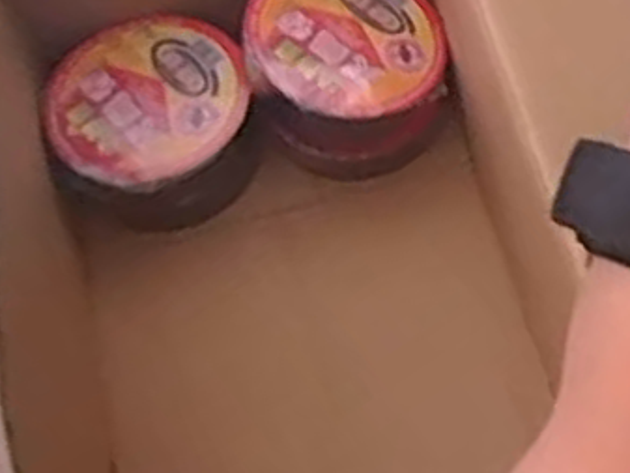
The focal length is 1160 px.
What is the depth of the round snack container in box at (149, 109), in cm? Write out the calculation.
Endpoints: (150, 14), (150, 231)
Physical size ≈ 10.5 cm
Size in the image = 231 − 14 = 217 px
Distance from the camera = focal length × physical size / size in the image = 1160 × 10.5 / 217 = 56.1 cm
